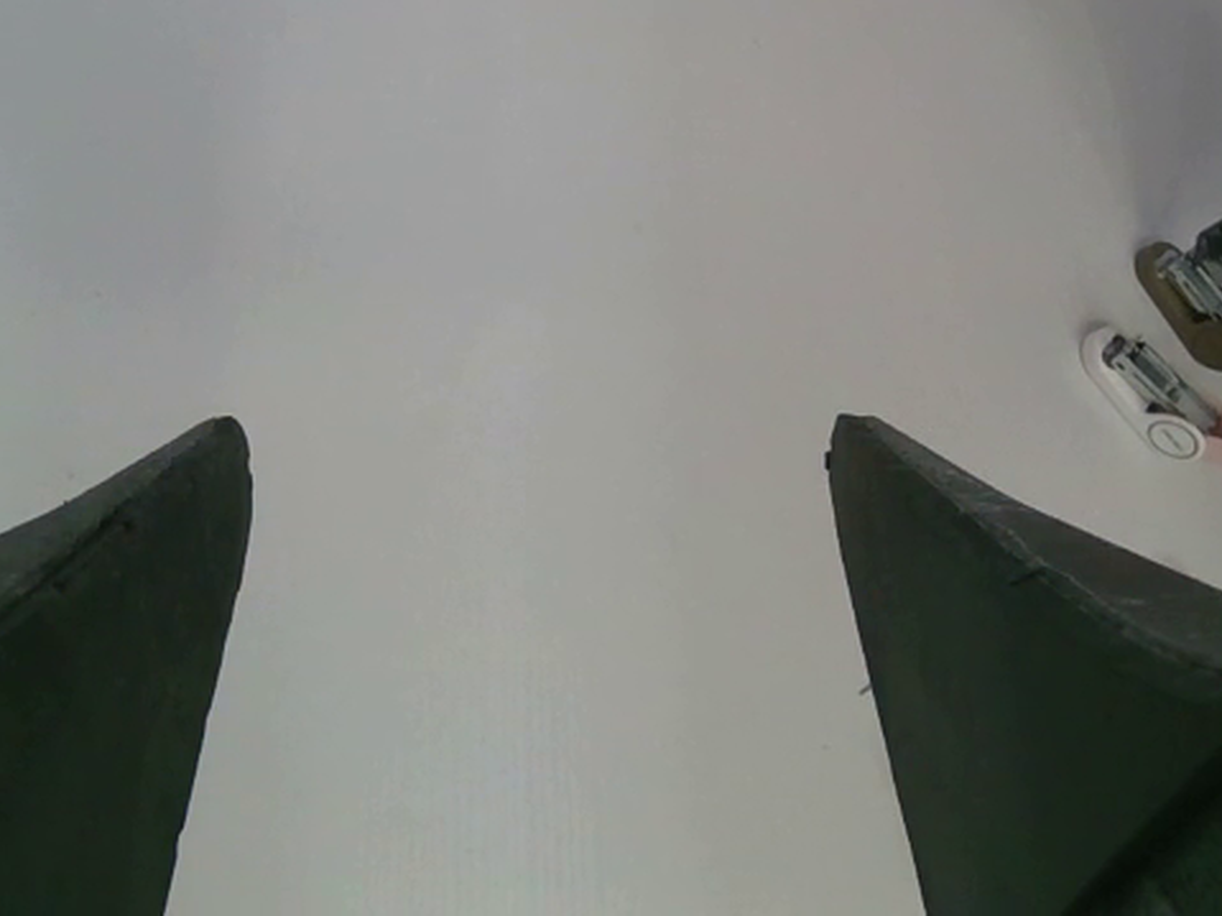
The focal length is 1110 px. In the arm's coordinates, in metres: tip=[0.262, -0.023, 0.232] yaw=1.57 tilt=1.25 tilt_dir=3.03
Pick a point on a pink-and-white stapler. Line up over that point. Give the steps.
Pink-and-white stapler: at (1154, 399)
Spot straight below the gripper: (314, 593)
Error right in the image ≈ 0.355 m
Error up in the image ≈ 0.092 m
Image right, in the arm's axes = (cos(yaw), sin(yaw)) = (cos(1.57), sin(1.57)) = (0.001, 1.000)
Image up, in the arm's axes = (-sin(yaw), cos(yaw)) = (-1.000, 0.001)
Move = error right * image right + error up * image up = 0.355 * (0.001, 1.000) + 0.092 * (-1.000, 0.001) = (-0.092, 0.355) m
New position = tip + move = (0.262, -0.023) + (-0.092, 0.355) = (0.170, 0.332) m
Length of the move = sqrt((-0.092)^2 + 0.355^2) = 0.367 m
Lined up to begin with (within 0.02 m)? 0.367 >= 0.02, so no
